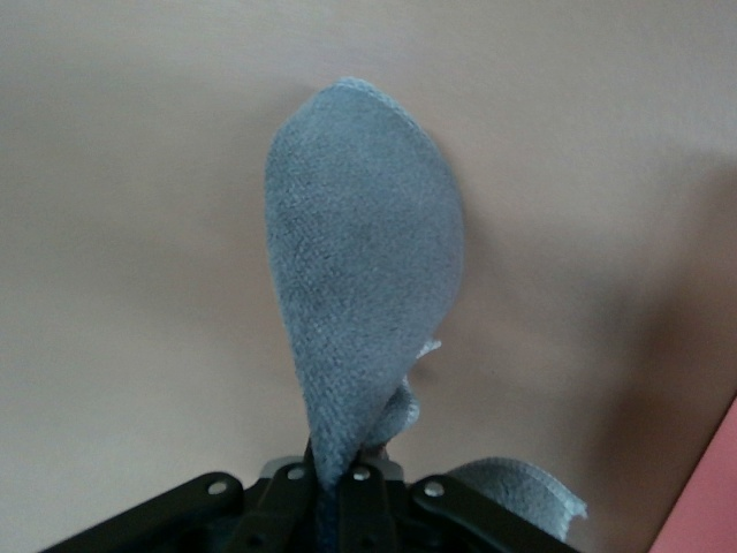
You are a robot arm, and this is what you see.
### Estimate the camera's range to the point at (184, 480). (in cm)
30.6 centimetres.

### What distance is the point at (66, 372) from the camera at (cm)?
28.6 centimetres.

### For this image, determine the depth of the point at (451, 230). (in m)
0.198 metres.

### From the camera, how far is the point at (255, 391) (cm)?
27.4 centimetres.

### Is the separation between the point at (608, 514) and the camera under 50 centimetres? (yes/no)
Yes.

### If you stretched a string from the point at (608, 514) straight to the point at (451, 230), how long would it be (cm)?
21.6 centimetres.

